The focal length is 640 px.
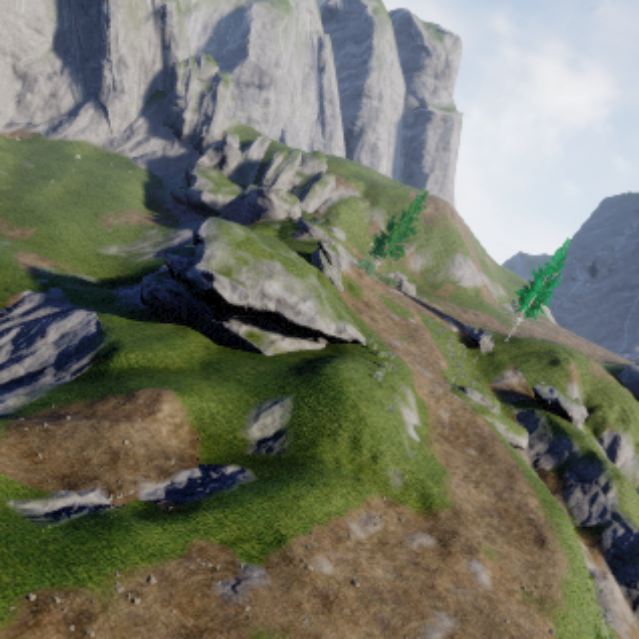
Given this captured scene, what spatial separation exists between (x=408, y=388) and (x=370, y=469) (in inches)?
421

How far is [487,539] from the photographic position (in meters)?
32.4

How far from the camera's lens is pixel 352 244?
75744 millimetres

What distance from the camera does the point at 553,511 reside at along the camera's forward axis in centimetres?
3803

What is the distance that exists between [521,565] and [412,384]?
48.5 ft

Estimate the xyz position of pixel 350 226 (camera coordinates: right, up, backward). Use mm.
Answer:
(2975, 10438, -77135)

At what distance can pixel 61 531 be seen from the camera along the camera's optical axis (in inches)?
867

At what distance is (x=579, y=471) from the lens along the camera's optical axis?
160ft

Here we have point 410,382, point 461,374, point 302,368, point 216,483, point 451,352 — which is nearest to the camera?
point 216,483

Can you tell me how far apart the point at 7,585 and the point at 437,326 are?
49463 mm

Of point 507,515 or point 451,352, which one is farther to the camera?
point 451,352

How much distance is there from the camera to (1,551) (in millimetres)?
19869

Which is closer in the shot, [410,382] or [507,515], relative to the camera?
[507,515]

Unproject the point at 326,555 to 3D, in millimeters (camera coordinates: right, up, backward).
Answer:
(204, -9557, -25605)

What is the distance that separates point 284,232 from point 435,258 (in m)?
25.3

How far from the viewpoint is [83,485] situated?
26.3m

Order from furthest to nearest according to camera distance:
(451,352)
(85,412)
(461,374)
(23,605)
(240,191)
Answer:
1. (240,191)
2. (451,352)
3. (461,374)
4. (85,412)
5. (23,605)

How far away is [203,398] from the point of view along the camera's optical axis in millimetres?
34828

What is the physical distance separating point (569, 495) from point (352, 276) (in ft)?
81.0

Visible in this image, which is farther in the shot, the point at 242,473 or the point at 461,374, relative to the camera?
the point at 461,374

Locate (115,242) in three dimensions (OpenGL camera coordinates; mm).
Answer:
(-21289, 7977, -65001)

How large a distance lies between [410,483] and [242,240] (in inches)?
797

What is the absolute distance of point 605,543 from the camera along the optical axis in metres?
44.3
